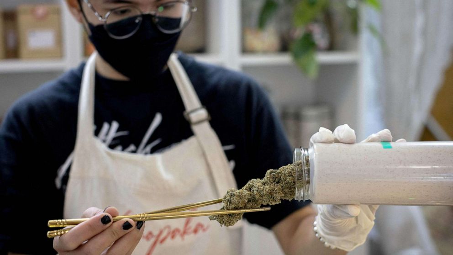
**Question:** Compare the white glove near (345, 216) with the apron shoulder strap near (202, 130): which one is closer to the camera?
**Answer:** From the camera's viewpoint, the closer of the white glove near (345, 216) and the apron shoulder strap near (202, 130) is the white glove.

**Question:** how long is the gold tongs near (155, 215)
**Answer:** In real life, the gold tongs near (155, 215) is about 9.8 inches long.

**Question:** depth of the gold tongs near (155, 215)
**Answer:** From where the picture was taken, the gold tongs near (155, 215) is about 29.9 inches away.

**Question:** Give me the range from the camera to the black face mask near (136, 50).
**Answer:** The range from the camera to the black face mask near (136, 50) is 37.2 inches.

